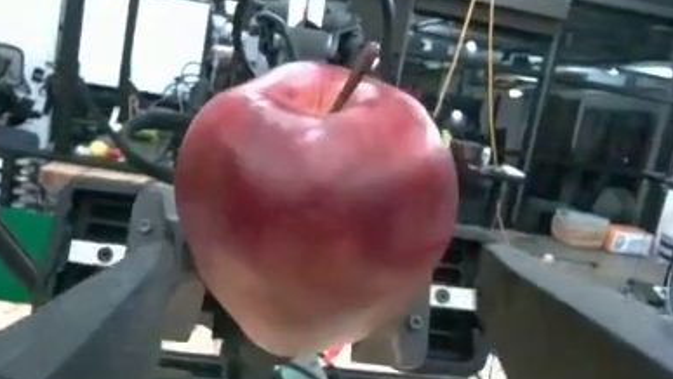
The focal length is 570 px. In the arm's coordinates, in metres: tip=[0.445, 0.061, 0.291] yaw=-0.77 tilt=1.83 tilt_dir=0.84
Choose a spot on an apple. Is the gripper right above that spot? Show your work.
Apple: at (319, 204)
Where the gripper would land: (339, 274)
Gap right in the picture ≈ -0.006 m
Gap up in the picture ≈ 0.001 m
Picture right, in the arm's axes = (cos(yaw), sin(yaw)) = (cos(-0.77), sin(-0.77)) = (0.718, -0.696)
Picture up, in the arm's axes = (-sin(yaw), cos(yaw)) = (0.696, 0.718)
Move = gap right × picture right + gap up × picture up = -0.006 × (0.718, -0.696) + 0.001 × (0.696, 0.718) = (-0.004, 0.005) m
Goal = tip + move = (0.445, 0.061) + (-0.004, 0.005) = (0.441, 0.066) m
Length of the move = √((-0.004)² + 0.005²) = 0.006 m
Lined up (within 0.02 m)? 0.006 < 0.02, so yes
